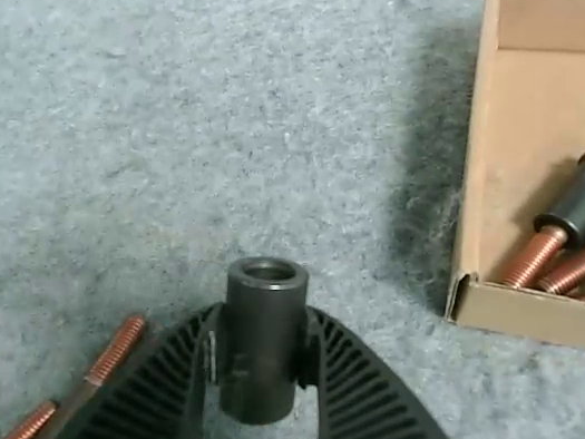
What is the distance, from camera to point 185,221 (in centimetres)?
21.5

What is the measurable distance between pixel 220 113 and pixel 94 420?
186mm

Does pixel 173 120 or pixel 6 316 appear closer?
pixel 6 316

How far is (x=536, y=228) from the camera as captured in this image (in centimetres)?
18.4

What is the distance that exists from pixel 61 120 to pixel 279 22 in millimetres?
128

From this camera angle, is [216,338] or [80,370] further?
[80,370]

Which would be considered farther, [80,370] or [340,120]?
[340,120]

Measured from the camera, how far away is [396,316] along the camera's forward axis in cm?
17.8

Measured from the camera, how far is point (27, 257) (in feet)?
0.708

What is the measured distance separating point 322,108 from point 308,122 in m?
0.010

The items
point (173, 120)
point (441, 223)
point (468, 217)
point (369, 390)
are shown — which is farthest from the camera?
point (173, 120)

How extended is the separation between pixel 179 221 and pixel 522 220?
0.137 meters

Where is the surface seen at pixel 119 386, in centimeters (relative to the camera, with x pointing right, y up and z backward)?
(-3.2, -3.1, -9.3)

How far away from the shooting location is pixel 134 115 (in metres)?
0.256

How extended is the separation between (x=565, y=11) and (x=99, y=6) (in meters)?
0.260

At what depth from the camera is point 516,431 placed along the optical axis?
153mm

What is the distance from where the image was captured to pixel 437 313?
0.177m

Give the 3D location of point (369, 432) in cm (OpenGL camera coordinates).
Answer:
(1.3, -3.6, -8.6)

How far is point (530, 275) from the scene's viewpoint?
17.1 centimetres

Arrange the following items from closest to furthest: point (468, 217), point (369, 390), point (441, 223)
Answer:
point (369, 390), point (468, 217), point (441, 223)

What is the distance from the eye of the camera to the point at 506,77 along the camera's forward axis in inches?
9.15

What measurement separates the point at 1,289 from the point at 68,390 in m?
0.059

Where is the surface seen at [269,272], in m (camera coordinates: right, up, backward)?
(-0.006, -0.014, -0.132)
